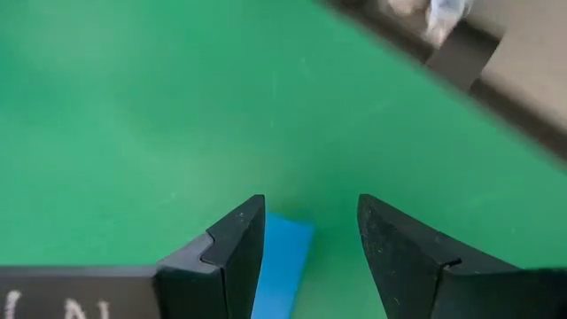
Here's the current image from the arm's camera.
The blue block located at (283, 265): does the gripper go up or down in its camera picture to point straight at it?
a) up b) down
b
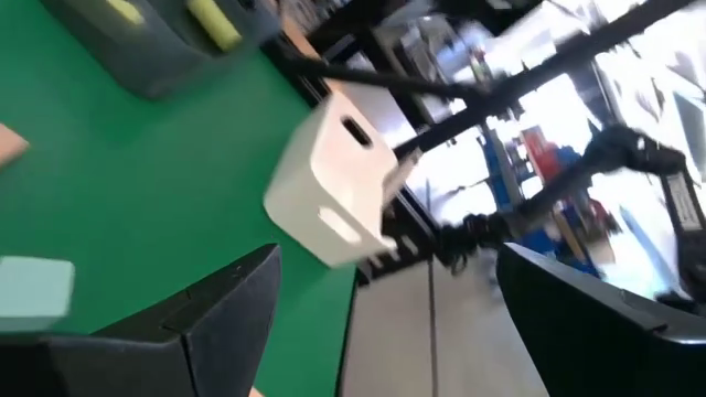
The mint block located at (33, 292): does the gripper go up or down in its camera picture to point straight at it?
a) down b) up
a
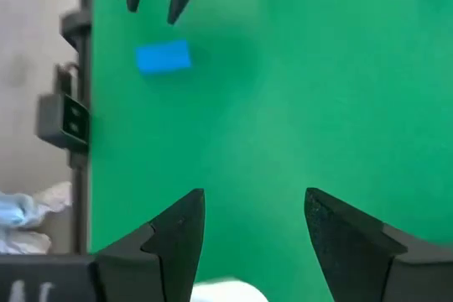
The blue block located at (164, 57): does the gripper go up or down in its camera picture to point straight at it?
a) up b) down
a
